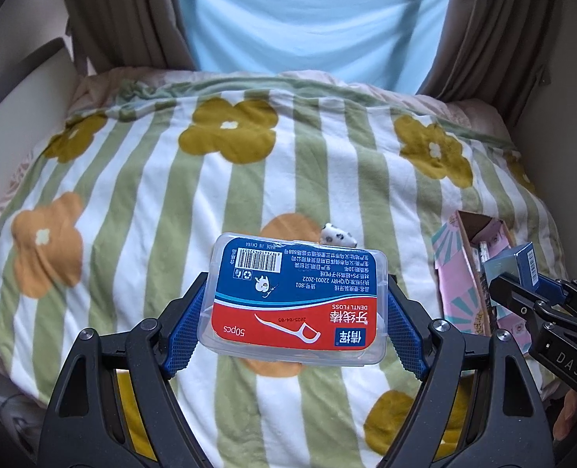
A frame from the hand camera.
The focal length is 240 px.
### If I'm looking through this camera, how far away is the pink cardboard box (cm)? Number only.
35.0

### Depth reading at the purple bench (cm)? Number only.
no purple bench in view

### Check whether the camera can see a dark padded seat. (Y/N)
N

